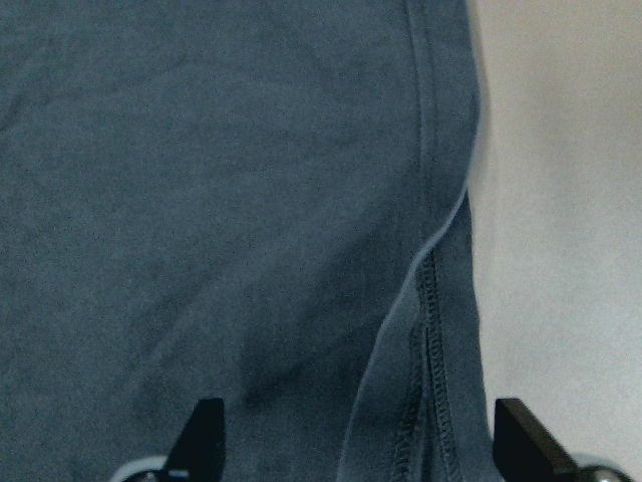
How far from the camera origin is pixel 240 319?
0.169 meters

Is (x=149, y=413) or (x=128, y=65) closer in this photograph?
(x=149, y=413)

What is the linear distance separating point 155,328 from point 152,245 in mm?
32

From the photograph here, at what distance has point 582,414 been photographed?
0.570 feet

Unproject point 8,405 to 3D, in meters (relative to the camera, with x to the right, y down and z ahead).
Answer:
(-0.111, 0.059, 0.163)

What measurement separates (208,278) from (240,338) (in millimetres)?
26

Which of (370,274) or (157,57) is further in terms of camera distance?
(157,57)

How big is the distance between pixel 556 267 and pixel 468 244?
0.038 meters

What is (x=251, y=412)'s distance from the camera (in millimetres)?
165

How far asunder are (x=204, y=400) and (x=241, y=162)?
0.315 ft

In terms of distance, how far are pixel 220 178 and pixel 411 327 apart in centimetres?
9.5

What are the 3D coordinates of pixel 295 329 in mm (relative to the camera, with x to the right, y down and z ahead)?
(-10, 33, 169)

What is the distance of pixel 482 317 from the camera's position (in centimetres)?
18.0

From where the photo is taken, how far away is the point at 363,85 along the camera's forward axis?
0.197 m

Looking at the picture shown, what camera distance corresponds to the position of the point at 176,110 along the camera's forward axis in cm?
19.7

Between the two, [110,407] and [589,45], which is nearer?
[110,407]

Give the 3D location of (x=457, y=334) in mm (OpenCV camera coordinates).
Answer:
(49, 34, 167)

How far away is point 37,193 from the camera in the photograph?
0.188m

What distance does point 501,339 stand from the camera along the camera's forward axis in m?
0.178

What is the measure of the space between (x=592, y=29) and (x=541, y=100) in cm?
3.7

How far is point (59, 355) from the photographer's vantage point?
0.551ft
